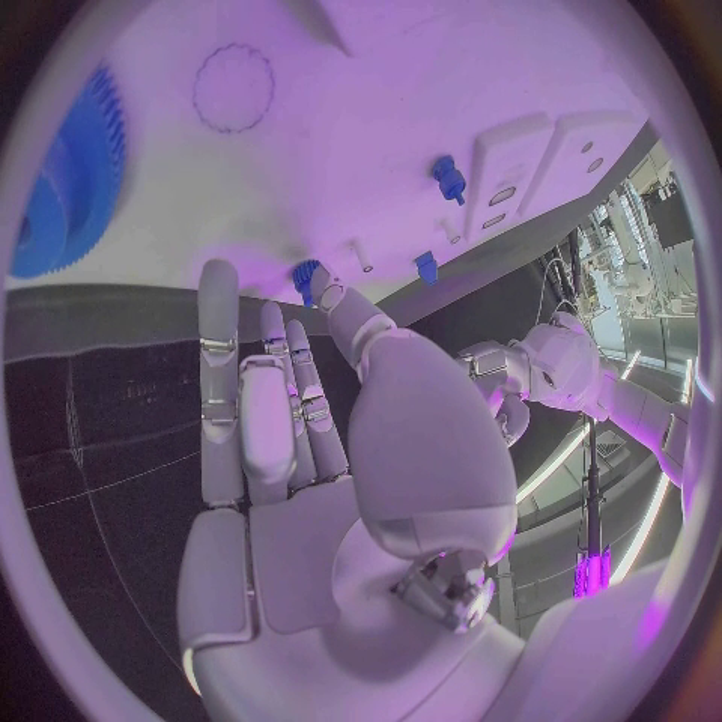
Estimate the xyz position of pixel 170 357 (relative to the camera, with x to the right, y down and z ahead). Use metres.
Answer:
(-0.480, -0.007, 0.407)

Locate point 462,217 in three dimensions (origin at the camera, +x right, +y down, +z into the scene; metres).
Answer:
(0.092, -0.098, 0.142)

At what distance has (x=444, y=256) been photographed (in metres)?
0.21

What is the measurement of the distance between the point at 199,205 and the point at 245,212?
2.1cm

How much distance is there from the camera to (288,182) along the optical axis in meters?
0.07

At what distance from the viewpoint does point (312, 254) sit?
12.4 cm

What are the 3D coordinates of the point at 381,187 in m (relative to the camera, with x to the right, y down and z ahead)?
(0.015, -0.074, 0.093)

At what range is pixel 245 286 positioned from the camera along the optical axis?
0.390 feet

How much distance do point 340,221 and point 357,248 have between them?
2.9 centimetres

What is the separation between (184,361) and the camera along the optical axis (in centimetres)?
43.7

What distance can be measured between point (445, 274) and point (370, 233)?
0.20 m

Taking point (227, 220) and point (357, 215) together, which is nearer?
point (227, 220)

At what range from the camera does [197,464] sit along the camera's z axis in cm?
41.2

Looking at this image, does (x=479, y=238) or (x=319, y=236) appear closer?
(x=319, y=236)

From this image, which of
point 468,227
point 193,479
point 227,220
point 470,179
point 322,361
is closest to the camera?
point 227,220

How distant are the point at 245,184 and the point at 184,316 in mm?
88

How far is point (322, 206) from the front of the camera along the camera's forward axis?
91 mm

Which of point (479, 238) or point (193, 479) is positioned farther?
point (193, 479)

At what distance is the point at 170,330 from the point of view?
104 millimetres

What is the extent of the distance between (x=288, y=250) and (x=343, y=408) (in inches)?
29.98

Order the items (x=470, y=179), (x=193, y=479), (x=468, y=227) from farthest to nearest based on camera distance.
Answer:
(x=193, y=479)
(x=468, y=227)
(x=470, y=179)

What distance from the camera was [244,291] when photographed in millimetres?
121

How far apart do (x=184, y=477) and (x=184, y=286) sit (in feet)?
1.68
